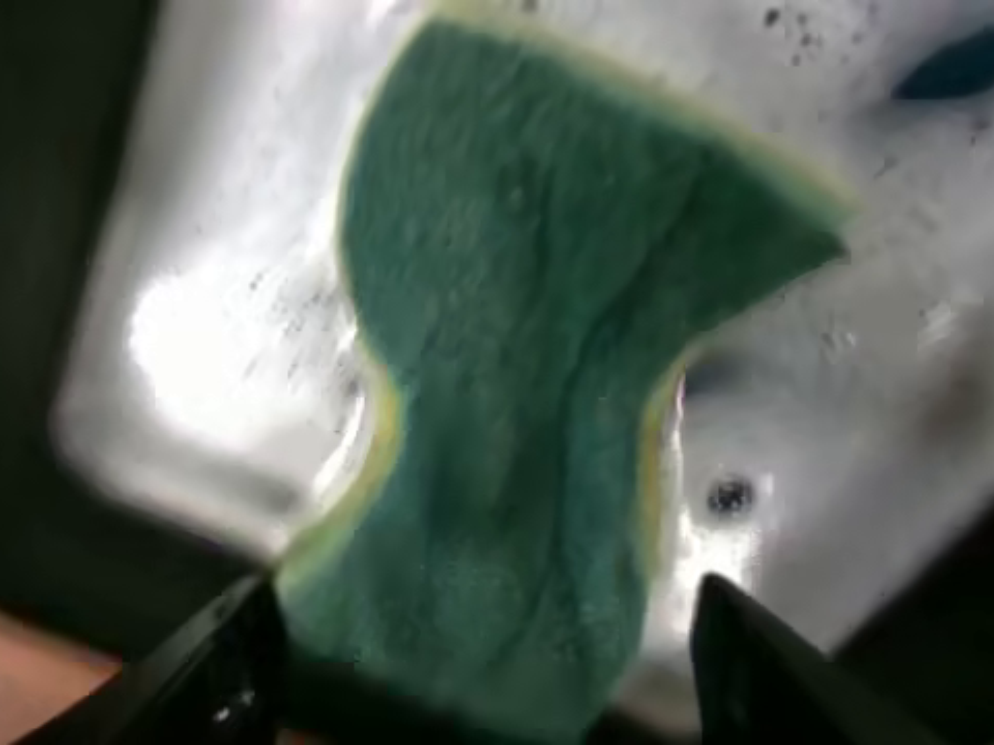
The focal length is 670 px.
Would the sponge at x=572, y=224 have to shift right in the image to move horizontally toward the dark blue blob at x=976, y=61?
yes
If a visual-servo error is the sponge at x=572, y=224's pixel position minus the dark blue blob at x=976, y=61's, does the x part of that error point right or left?
left
If the robot must leave behind whichever item appears nearer the top of the photo, which of the dark blue blob at x=976, y=61 or the sponge at x=572, y=224 does it take?
the sponge
